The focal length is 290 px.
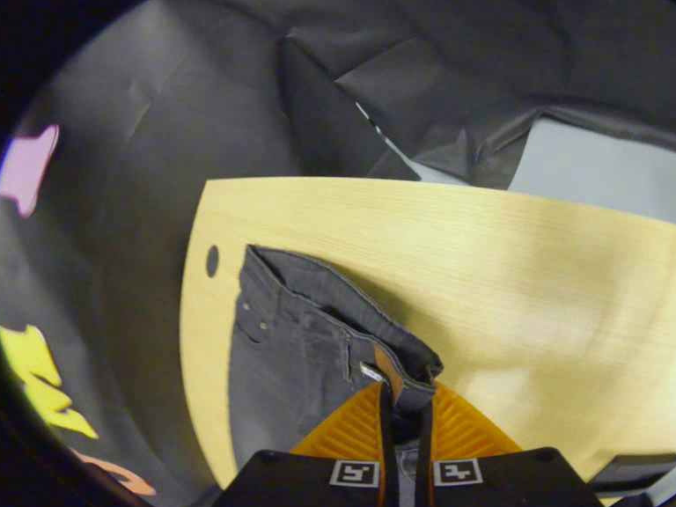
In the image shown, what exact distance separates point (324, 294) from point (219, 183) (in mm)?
335

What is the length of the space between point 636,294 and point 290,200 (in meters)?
0.294

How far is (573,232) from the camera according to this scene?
110mm

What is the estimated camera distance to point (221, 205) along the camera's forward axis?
1.325ft

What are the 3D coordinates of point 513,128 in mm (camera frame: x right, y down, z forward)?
(583, -518, 764)

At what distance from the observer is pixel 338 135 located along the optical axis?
740mm

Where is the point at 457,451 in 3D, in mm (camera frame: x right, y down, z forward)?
(34, 75, 65)

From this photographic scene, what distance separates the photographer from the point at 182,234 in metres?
0.484

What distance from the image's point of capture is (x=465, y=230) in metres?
0.156

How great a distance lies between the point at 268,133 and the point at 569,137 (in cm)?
96.8

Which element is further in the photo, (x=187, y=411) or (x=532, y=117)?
(x=532, y=117)

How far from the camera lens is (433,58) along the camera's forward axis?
0.543m

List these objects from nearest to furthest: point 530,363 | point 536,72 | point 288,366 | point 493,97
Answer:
point 530,363 → point 288,366 → point 536,72 → point 493,97

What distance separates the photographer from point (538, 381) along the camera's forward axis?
11.1cm

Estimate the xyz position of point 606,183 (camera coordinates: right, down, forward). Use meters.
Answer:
(0.842, -0.285, 0.580)

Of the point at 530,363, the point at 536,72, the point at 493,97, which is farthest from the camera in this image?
the point at 493,97

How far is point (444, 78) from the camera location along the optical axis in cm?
61.0

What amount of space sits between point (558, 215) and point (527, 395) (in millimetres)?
120

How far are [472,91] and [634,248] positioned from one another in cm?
82.1

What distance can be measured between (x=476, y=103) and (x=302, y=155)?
0.573m

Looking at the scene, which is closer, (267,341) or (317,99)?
(267,341)

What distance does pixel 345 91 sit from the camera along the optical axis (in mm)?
653

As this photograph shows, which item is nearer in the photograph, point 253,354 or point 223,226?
point 253,354
